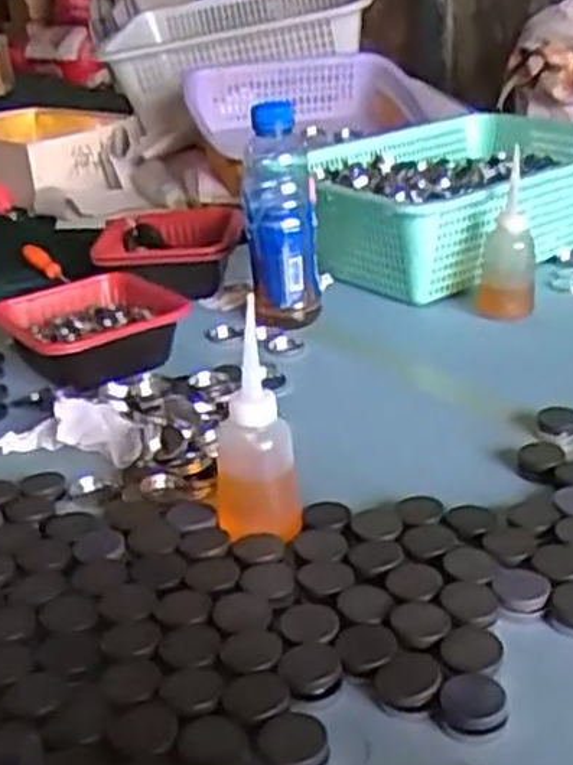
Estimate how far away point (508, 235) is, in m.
0.880
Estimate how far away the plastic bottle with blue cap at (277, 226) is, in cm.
88.2
